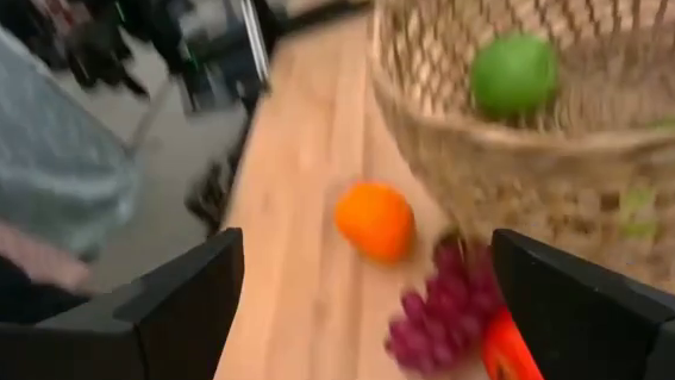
width of the green fruit at x=513, y=73 in scene (centimetres): 8.4
